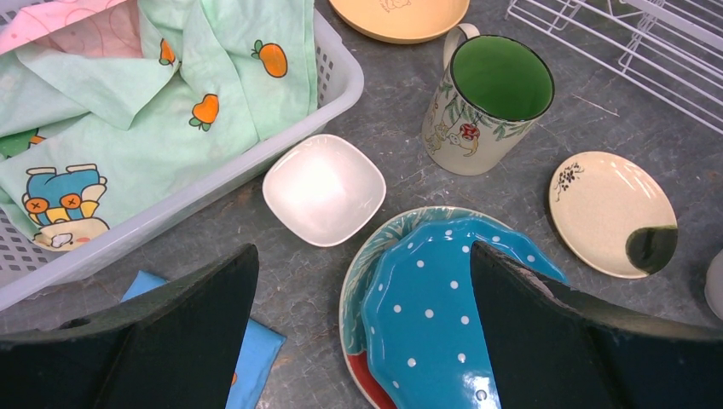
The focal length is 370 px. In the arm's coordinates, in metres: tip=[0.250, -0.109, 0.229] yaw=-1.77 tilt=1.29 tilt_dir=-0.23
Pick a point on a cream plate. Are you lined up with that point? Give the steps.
Cream plate: at (610, 209)
Spot straight below the gripper: (340, 312)
Gap right in the image ≈ 0.311 m
Gap up in the image ≈ 0.122 m
Image right, in the arm's axes = (cos(yaw), sin(yaw)) = (cos(-1.77), sin(-1.77)) = (-0.198, -0.980)
Image up, in the arm's axes = (-sin(yaw), cos(yaw)) = (0.980, -0.198)
Move = gap right * image right + gap up * image up = 0.311 * (-0.198, -0.980) + 0.122 * (0.980, -0.198) = (0.058, -0.329) m
Goal = tip + move = (0.250, -0.109) + (0.058, -0.329) = (0.308, -0.438) m
Distance to move = sqrt(0.058^2 + (-0.329)^2) = 0.334 m
Lined up (within 0.02 m)? 0.334 >= 0.02, so no
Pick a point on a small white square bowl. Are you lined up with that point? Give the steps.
Small white square bowl: at (325, 187)
Spot straight below the gripper: (340, 312)
Gap right in the image ≈ -0.019 m
Gap up in the image ≈ 0.125 m
Image right, in the arm's axes = (cos(yaw), sin(yaw)) = (cos(-1.77), sin(-1.77)) = (-0.198, -0.980)
Image up, in the arm's axes = (-sin(yaw), cos(yaw)) = (0.980, -0.198)
Move = gap right * image right + gap up * image up = -0.019 * (-0.198, -0.980) + 0.125 * (0.980, -0.198) = (0.126, -0.006) m
Goal = tip + move = (0.250, -0.109) + (0.126, -0.006) = (0.376, -0.115) m
Distance to move = sqrt(0.126^2 + (-0.006)^2) = 0.126 m
Lined up (within 0.02 m)? 0.126 >= 0.02, so no
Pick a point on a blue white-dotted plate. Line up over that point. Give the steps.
Blue white-dotted plate: at (430, 368)
Spot straight below the gripper: (340, 312)
Gap right in the image ≈ 0.078 m
Gap up in the image ≈ -0.046 m
Image right, in the arm's axes = (cos(yaw), sin(yaw)) = (cos(-1.77), sin(-1.77)) = (-0.198, -0.980)
Image up, in the arm's axes = (-sin(yaw), cos(yaw)) = (0.980, -0.198)
Move = gap right * image right + gap up * image up = 0.078 * (-0.198, -0.980) + (-0.046) * (0.980, -0.198) = (-0.061, -0.067) m
Goal = tip + move = (0.250, -0.109) + (-0.061, -0.067) = (0.189, -0.176) m
Distance to move = sqrt((-0.061)^2 + (-0.067)^2) = 0.091 m
Lined up before the move (within 0.02 m)? 0.091 >= 0.02, so no
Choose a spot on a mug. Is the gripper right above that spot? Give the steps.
Mug: at (495, 89)
Spot straight below the gripper: (340, 312)
Gap right in the image ≈ 0.160 m
Gap up in the image ≈ 0.231 m
Image right, in the arm's axes = (cos(yaw), sin(yaw)) = (cos(-1.77), sin(-1.77)) = (-0.198, -0.980)
Image up, in the arm's axes = (-sin(yaw), cos(yaw)) = (0.980, -0.198)
Move = gap right * image right + gap up * image up = 0.160 * (-0.198, -0.980) + 0.231 * (0.980, -0.198) = (0.195, -0.203) m
Goal = tip + move = (0.250, -0.109) + (0.195, -0.203) = (0.445, -0.312) m
Distance to move = sqrt(0.195^2 + (-0.203)^2) = 0.281 m
Lined up (within 0.02 m)? 0.281 >= 0.02, so no
